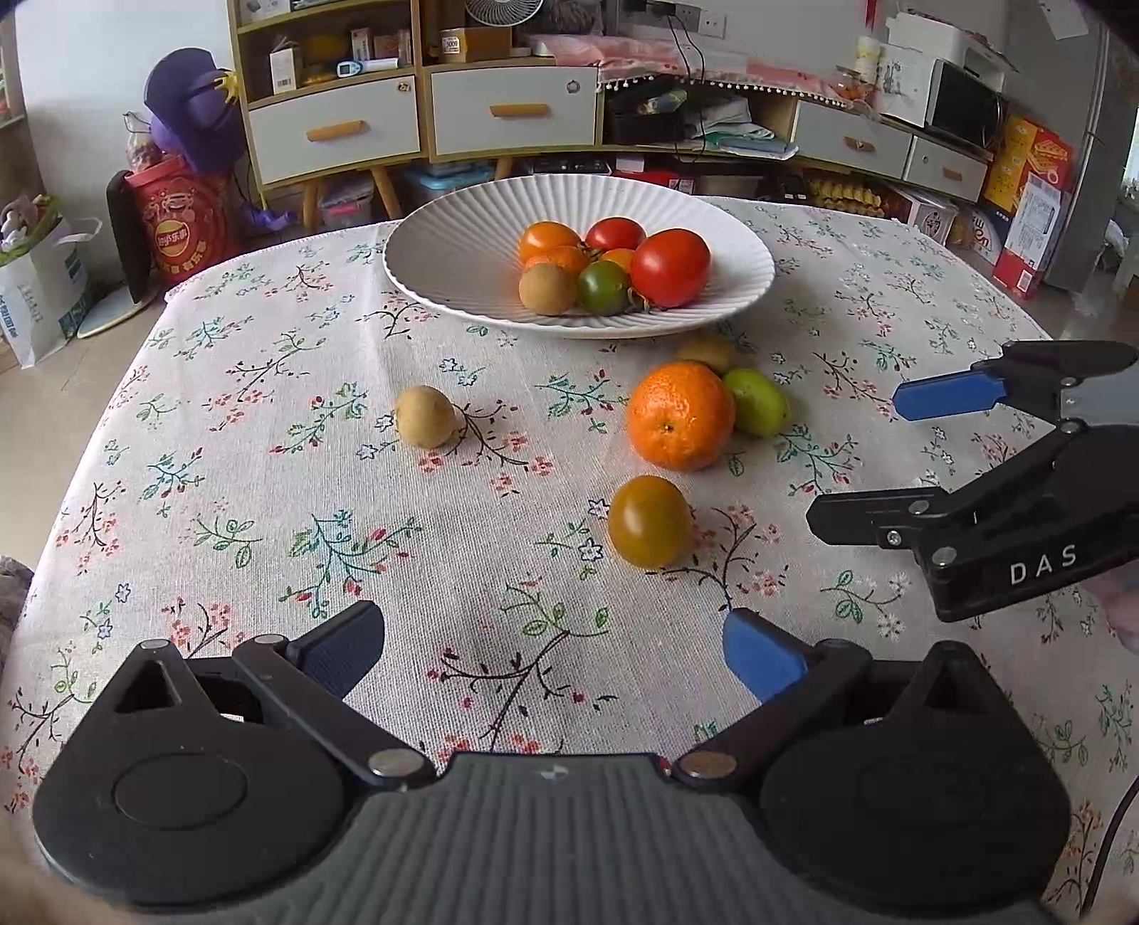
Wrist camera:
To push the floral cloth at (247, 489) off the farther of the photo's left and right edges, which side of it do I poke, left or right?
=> left
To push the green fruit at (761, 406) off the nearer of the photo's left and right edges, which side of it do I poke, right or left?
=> left
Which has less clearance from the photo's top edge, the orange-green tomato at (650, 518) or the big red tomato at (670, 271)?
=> the big red tomato
